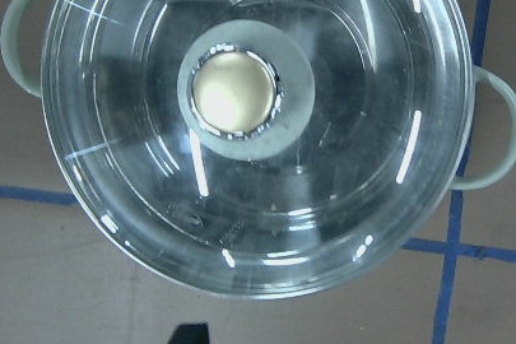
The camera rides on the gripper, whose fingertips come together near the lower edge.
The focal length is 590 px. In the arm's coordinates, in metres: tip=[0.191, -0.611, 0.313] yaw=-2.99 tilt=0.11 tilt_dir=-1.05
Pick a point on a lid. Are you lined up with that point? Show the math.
Lid: at (259, 92)
Spot straight below the gripper: (377, 213)
Offset right in the image ≈ -0.054 m
Offset up in the image ≈ 0.070 m
Image right, in the arm's axes = (cos(yaw), sin(yaw)) = (cos(-2.99), sin(-2.99)) = (-0.989, -0.151)
Image up, in the arm's axes = (-sin(yaw), cos(yaw)) = (0.151, -0.989)
Move = offset right × image right + offset up × image up = -0.054 × (-0.989, -0.151) + 0.070 × (0.151, -0.989) = (0.064, -0.061) m
New position = tip + move = (0.191, -0.611) + (0.064, -0.061) = (0.255, -0.672) m
Distance to move = √(0.064² + (-0.061)²) = 0.088 m
Lined up (within 0.02 m)? 0.088 ≥ 0.02, so no
